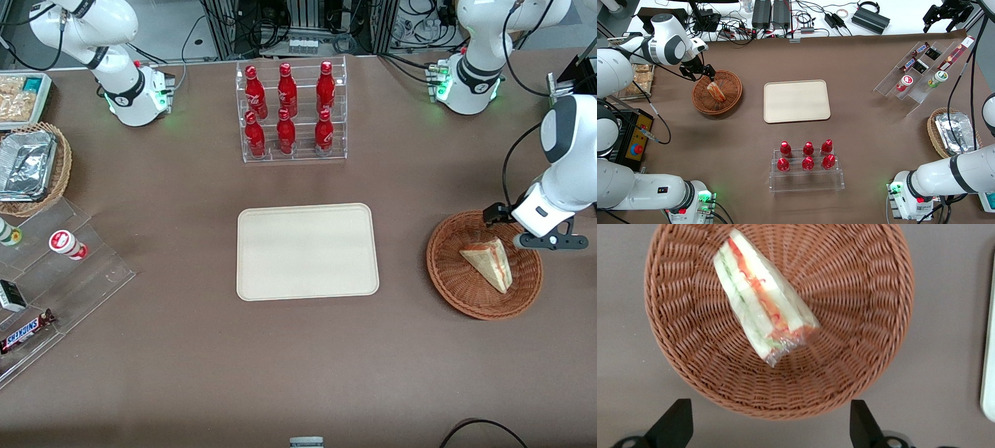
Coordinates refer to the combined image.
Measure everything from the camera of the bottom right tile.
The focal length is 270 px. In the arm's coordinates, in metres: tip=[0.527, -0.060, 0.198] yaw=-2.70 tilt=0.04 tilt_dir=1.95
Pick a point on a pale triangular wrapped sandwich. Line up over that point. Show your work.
Pale triangular wrapped sandwich: at (761, 302)
Going straight down, the gripper lands at: (778, 366)
Offset right in the picture ≈ -0.016 m
Offset up in the picture ≈ 0.048 m
Picture right, in the arm's axes = (cos(yaw), sin(yaw)) = (cos(-2.70), sin(-2.70)) = (-0.904, -0.427)
Picture up, in the arm's axes = (-sin(yaw), cos(yaw)) = (0.427, -0.904)
Move = offset right × picture right + offset up × picture up = -0.016 × (-0.904, -0.427) + 0.048 × (0.427, -0.904) = (0.035, -0.037) m
Goal = tip + move = (0.527, -0.060) + (0.035, -0.037) = (0.562, -0.097) m
Distance to move = √(0.035² + (-0.037)²) = 0.051 m
Lined up to begin with (within 0.02 m)? 0.051 ≥ 0.02, so no
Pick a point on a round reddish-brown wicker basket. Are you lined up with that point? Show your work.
Round reddish-brown wicker basket: at (693, 224)
Going straight down, the gripper lands at: (778, 366)
Offset right in the picture ≈ -0.094 m
Offset up in the picture ≈ 0.125 m
Picture right, in the arm's axes = (cos(yaw), sin(yaw)) = (cos(-2.70), sin(-2.70)) = (-0.904, -0.427)
Picture up, in the arm's axes = (-sin(yaw), cos(yaw)) = (0.427, -0.904)
Move = offset right × picture right + offset up × picture up = -0.094 × (-0.904, -0.427) + 0.125 × (0.427, -0.904) = (0.138, -0.073) m
Goal = tip + move = (0.527, -0.060) + (0.138, -0.073) = (0.665, -0.133) m
Distance to move = √(0.138² + (-0.073)²) = 0.156 m
Lined up (within 0.02 m)? 0.156 ≥ 0.02, so no
